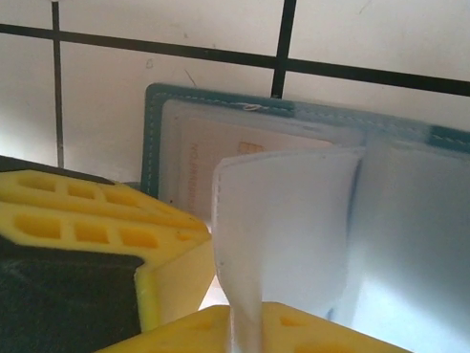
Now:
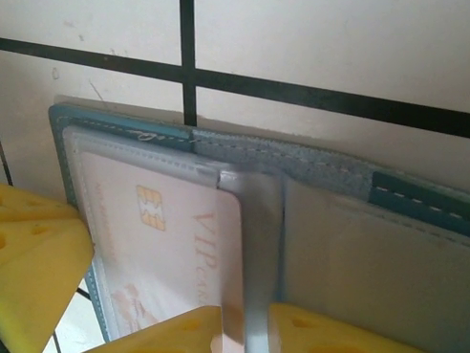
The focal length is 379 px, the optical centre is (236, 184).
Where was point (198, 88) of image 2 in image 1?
[287, 72]
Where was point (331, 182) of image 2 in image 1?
[385, 132]
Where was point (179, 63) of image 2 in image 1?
[274, 55]
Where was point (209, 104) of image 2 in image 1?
[295, 83]
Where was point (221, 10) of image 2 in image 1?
[315, 19]
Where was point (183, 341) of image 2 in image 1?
on the gripper
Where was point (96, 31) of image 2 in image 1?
[203, 30]
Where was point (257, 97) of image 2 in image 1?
[335, 77]
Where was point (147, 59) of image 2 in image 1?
[246, 52]
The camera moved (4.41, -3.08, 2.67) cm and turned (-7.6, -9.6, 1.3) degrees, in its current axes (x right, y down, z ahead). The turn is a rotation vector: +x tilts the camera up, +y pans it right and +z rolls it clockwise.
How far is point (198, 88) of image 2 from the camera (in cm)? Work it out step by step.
In image 1: (287, 72)
Lens distortion: small
Without the rotation = (287, 72) rotated by (7.6, 9.6, -1.3) degrees = (355, 7)
Shift in x = 355 - 198 = 157 px
Pixels from centre = 355 - 236 = 119 px
Depth = (focal length × move right - pixels from centre × move ahead) / shift = (379 × 4.41 - 119 × 2.67) / 157 = (1671.39 - 317.73) / 157 = 1353.66 / 157 = 8.6 cm
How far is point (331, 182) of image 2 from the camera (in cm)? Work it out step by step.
In image 1: (385, 132)
Lens distortion: small
Without the rotation = (385, 132) rotated by (7.6, 9.6, -1.3) degrees = (468, 68)
Shift in x = 468 - 331 = 137 px
Pixels from centre = 468 - 236 = 232 px
Depth = (focal length × move right - pixels from centre × move ahead) / shift = (379 × 4.41 - 232 × 2.67) / 137 = (1671.39 - 619.44) / 137 = 1051.95 / 137 = 7.7 cm
